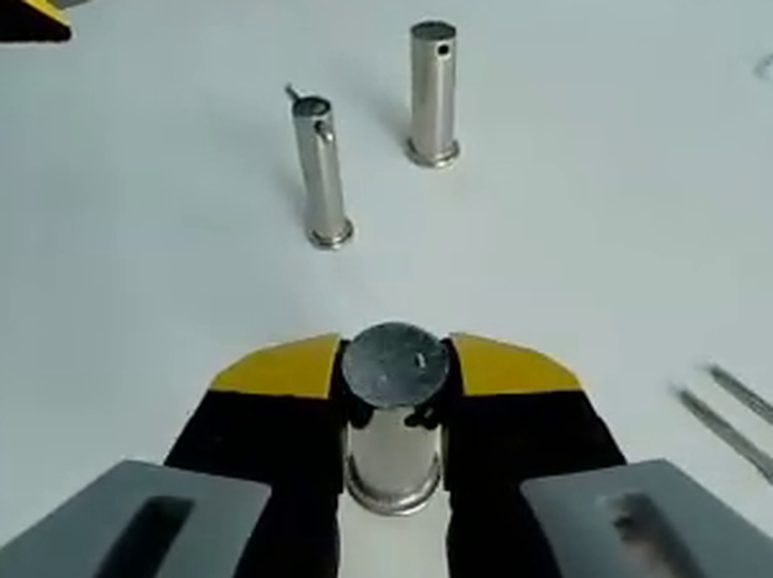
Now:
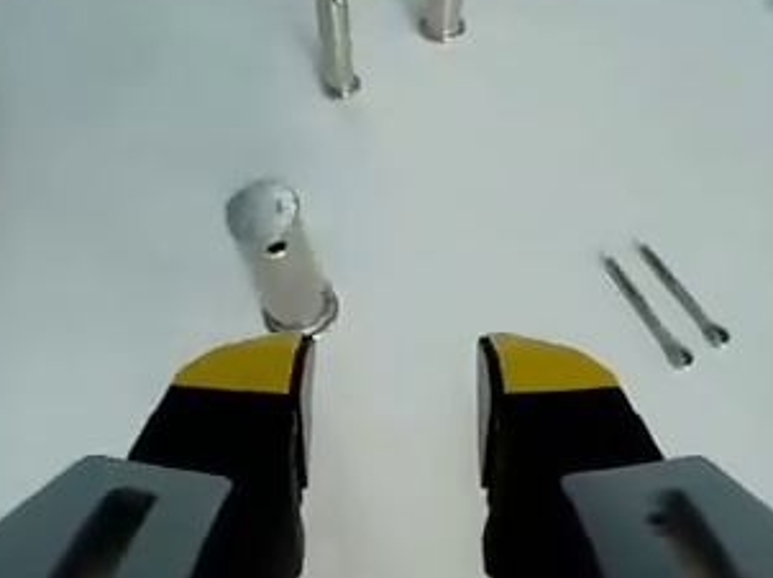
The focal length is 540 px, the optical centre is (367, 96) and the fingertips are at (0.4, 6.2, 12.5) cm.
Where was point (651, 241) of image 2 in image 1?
[719, 360]
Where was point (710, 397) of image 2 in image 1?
out of view
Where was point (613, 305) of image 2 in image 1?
[695, 440]
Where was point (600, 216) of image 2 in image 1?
[658, 342]
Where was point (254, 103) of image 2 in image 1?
[229, 260]
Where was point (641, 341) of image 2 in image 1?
[731, 464]
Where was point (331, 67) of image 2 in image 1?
[319, 213]
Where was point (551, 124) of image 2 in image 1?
[579, 245]
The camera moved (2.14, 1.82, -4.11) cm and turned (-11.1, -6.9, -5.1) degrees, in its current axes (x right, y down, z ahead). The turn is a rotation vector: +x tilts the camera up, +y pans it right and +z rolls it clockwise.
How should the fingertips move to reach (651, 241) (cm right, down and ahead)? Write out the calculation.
In image 1: (719, 360)
Lens distortion: too large to triangulate
Depth ~ 18.6 cm
Right of the camera ~ 11.2 cm
Down from the camera ~ 5.7 cm
From the fingertips = (right, down, depth) - fingertips = (11.2, 5.7, 18.6) - (0.4, 6.2, 12.5) = (10.8, -0.5, 6.1) cm
Would the fingertips close on that exact spot? no
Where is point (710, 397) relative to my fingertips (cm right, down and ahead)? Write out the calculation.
In image 1: out of view, so can't triangulate
Depth ~ 13.6 cm
Right of the camera ~ 11.8 cm
Down from the camera ~ 10.4 cm
From the fingertips = (right, down, depth) - fingertips = (11.8, 10.4, 13.6) - (0.4, 6.2, 12.5) = (11.4, 4.2, 1.1) cm
Would the fingertips close on that exact spot? no
